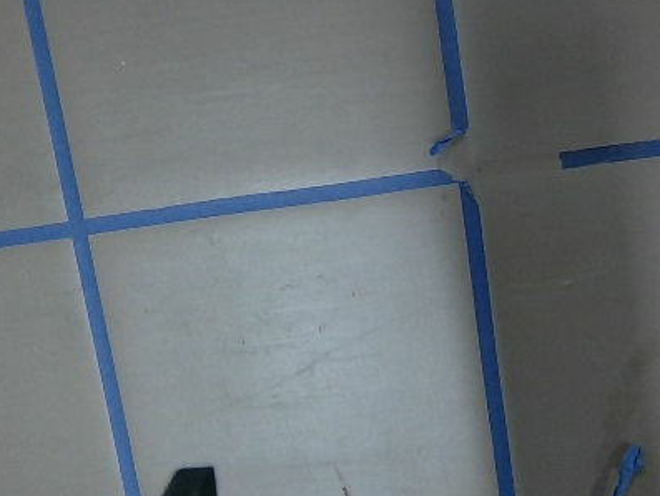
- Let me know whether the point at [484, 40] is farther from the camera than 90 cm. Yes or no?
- No
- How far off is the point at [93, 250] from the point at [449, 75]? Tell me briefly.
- The distance of the point at [449, 75] from the point at [93, 250] is about 24.8 cm.
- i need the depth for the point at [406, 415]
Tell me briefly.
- Relative to the camera, the point at [406, 415] sits at a depth of 49.9 cm.
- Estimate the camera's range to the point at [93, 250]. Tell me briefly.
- From the viewpoint of this photo, the point at [93, 250] is 50.1 cm away.
